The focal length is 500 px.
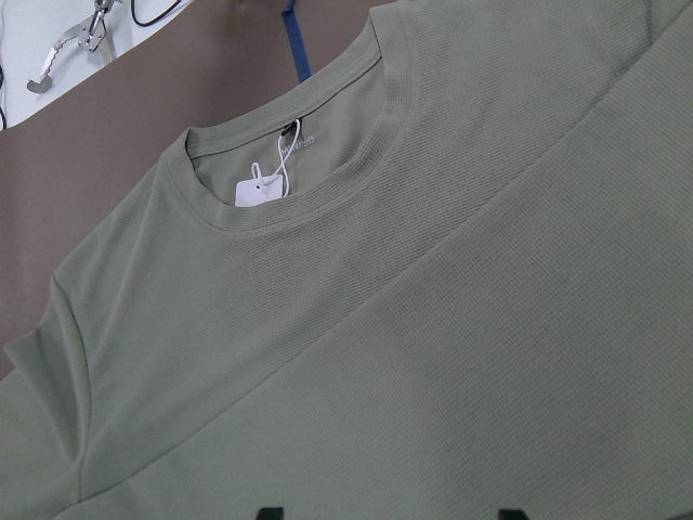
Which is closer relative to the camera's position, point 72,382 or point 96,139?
point 72,382

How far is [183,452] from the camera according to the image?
0.34m

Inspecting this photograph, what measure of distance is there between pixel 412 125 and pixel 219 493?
0.26 metres

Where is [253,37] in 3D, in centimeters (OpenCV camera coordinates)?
(-7.2, -17.0, 38.4)

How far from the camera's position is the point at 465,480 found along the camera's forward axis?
0.853 ft

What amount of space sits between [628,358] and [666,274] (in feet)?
0.14

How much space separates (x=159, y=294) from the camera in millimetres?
375

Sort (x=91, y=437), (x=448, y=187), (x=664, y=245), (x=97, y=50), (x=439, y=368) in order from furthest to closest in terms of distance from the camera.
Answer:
(x=97, y=50)
(x=91, y=437)
(x=448, y=187)
(x=439, y=368)
(x=664, y=245)

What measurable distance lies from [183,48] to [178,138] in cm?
8.0

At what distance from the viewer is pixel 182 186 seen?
1.257ft

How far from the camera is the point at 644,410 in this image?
0.755 feet

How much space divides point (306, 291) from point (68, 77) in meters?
0.53

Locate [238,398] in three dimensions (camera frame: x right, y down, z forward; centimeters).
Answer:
(-7.2, 9.2, 32.9)

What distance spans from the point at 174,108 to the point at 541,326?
32.3 cm

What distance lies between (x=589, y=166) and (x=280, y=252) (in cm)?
19.3

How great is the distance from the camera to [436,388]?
0.28m

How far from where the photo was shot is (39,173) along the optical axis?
1.529 feet

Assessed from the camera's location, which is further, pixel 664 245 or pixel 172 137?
pixel 172 137

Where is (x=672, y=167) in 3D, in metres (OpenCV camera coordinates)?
(0.162, -0.045, 0.248)

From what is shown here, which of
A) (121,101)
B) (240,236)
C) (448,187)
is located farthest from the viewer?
(121,101)

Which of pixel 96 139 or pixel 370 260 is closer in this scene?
pixel 370 260

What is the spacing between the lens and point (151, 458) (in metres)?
0.35

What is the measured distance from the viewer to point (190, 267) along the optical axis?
36.7cm
